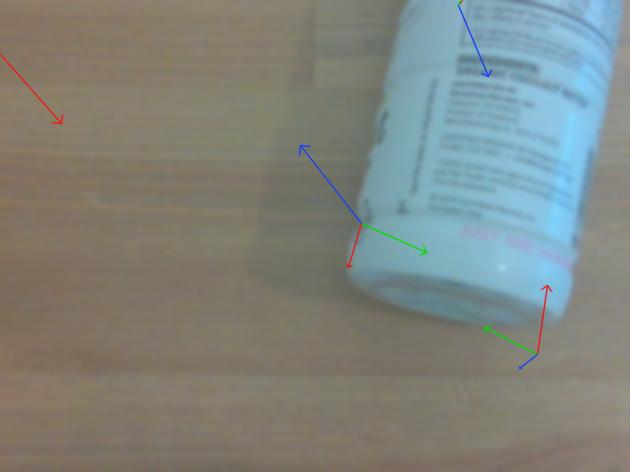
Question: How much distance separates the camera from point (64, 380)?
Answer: The depth is 25.9 cm.

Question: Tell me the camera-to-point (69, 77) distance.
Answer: It's 27.9 cm away.

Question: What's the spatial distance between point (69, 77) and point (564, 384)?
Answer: ~20.3 cm

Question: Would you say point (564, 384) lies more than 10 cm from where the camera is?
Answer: Yep

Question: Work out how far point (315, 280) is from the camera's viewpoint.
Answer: Somewhere near 26.4 cm.

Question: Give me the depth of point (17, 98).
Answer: I'd estimate 27.8 cm.

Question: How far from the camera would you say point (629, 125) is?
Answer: Maybe 27.1 cm.

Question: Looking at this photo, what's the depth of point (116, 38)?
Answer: 28.1 cm or so.

